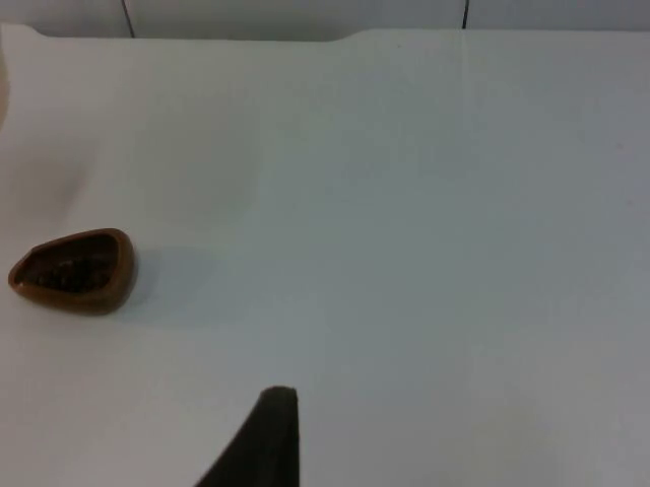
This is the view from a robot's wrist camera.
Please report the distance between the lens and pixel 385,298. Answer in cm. The camera is 46.6 cm from pixel 385,298.
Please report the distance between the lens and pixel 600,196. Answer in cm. The camera is 52.0 cm from pixel 600,196.
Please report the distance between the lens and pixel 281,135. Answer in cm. The camera is 59.6 cm from pixel 281,135.
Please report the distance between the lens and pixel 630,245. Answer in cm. The camera is 48.5 cm from pixel 630,245.
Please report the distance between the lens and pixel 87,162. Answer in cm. The camera is 58.6 cm from pixel 87,162.
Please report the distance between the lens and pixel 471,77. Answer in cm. The camera is 63.5 cm from pixel 471,77.
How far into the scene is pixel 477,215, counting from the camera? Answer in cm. About 51.4 cm from the camera.
